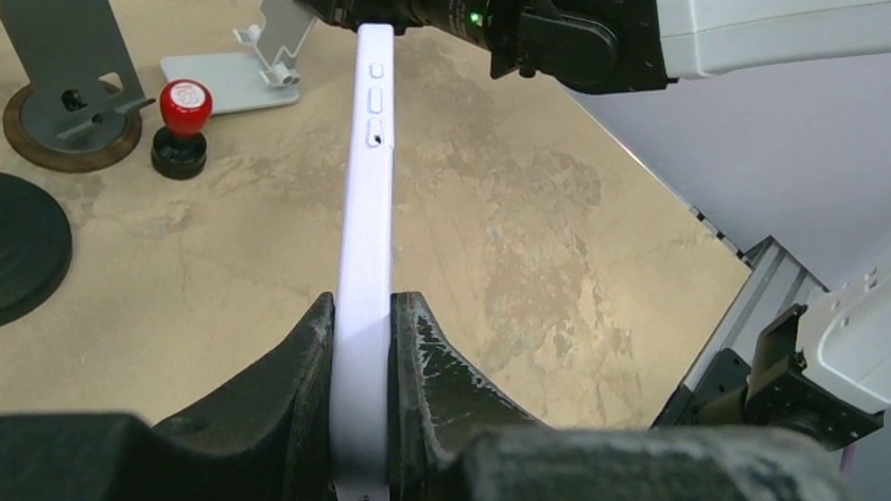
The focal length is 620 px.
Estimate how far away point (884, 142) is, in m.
0.590
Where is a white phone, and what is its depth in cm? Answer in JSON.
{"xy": [363, 289], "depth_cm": 13.1}
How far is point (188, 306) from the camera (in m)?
0.422
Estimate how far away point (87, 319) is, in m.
0.393
